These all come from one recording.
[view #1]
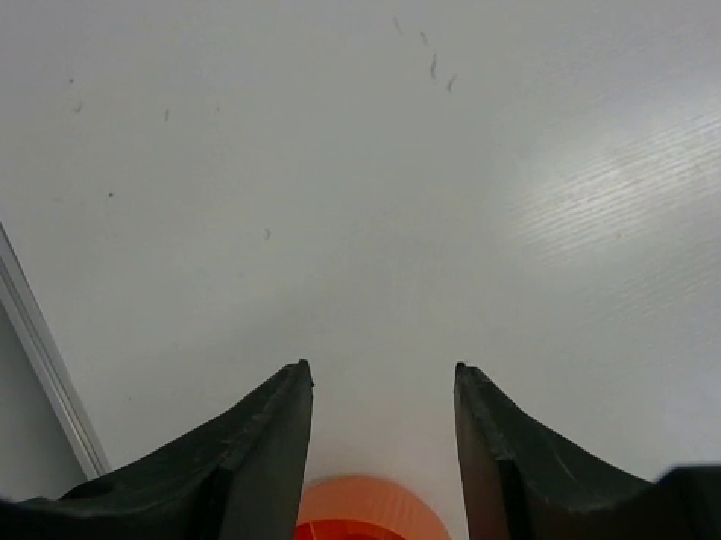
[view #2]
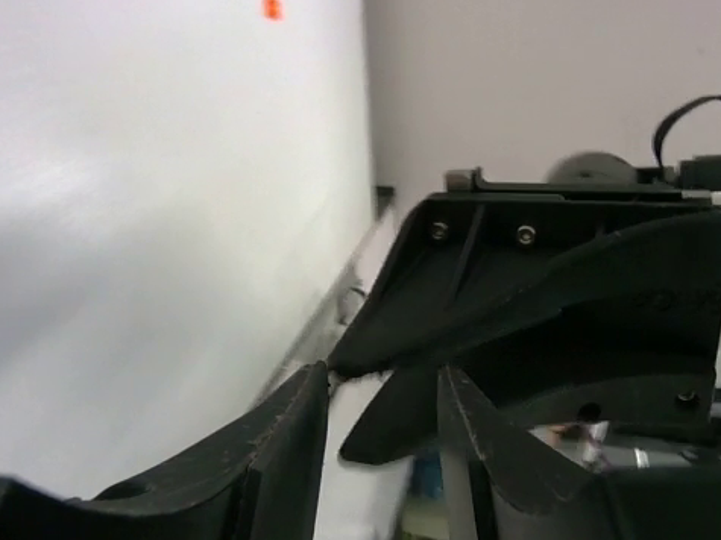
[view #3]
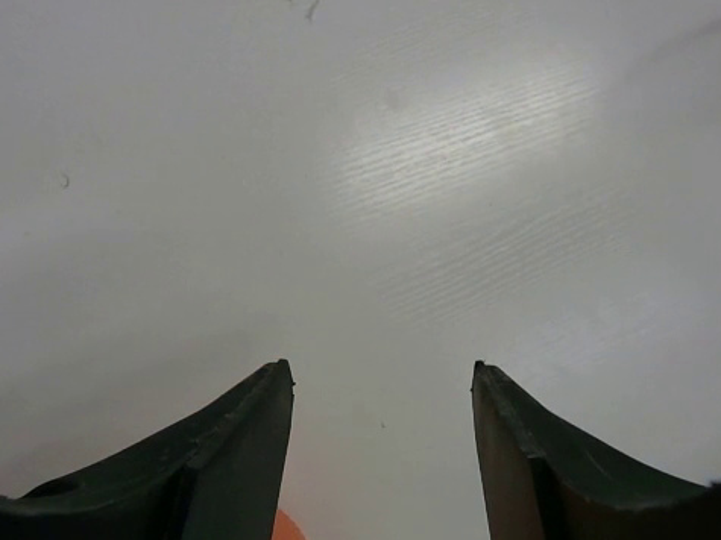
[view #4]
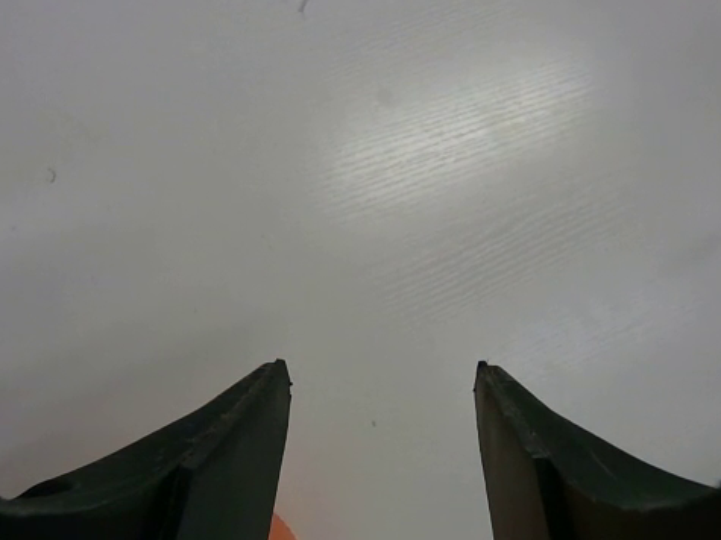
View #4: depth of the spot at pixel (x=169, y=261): 36 cm
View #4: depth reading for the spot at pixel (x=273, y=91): 36 cm
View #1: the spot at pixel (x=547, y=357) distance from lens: 42 cm
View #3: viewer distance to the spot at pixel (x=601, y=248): 40 cm
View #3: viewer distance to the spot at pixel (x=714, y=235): 42 cm
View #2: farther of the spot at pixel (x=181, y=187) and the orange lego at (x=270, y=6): the orange lego at (x=270, y=6)
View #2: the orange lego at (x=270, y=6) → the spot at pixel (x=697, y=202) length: 44 cm
